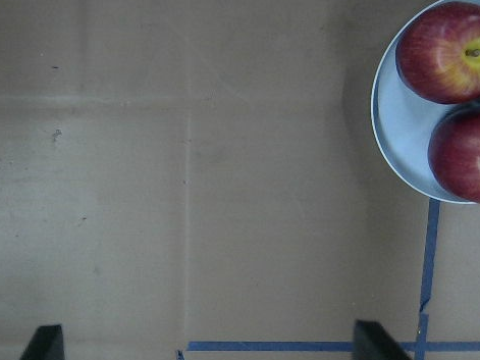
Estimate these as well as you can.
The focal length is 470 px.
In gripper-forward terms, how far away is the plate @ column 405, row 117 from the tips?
Roughly 10.4 inches ahead of the tips.
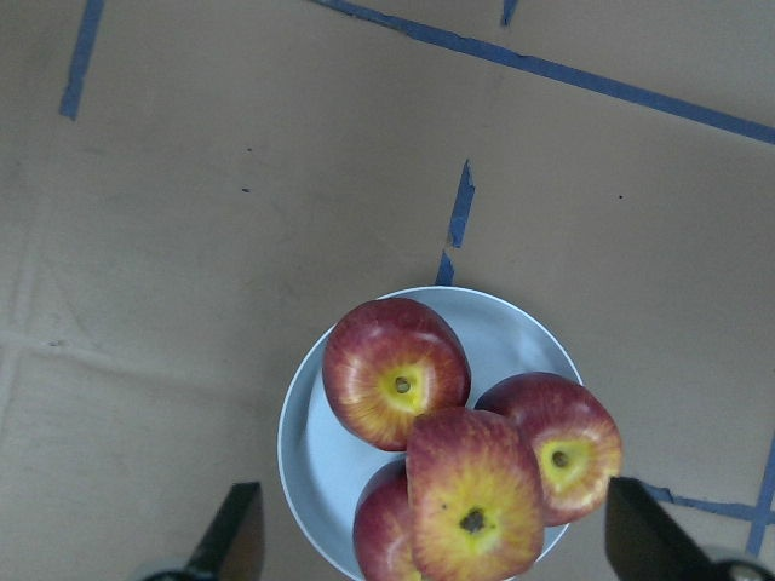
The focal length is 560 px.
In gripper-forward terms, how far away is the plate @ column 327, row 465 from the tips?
Roughly 6.5 inches ahead of the tips.
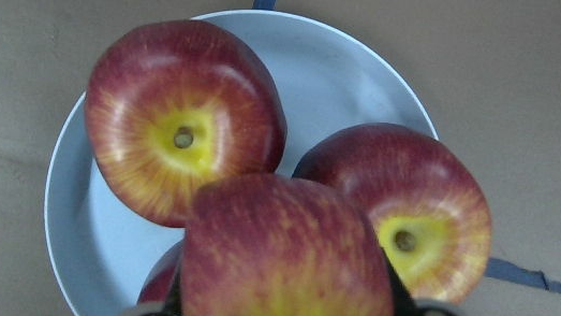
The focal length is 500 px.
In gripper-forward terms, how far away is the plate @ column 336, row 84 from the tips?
Roughly 3.1 inches ahead of the tips.
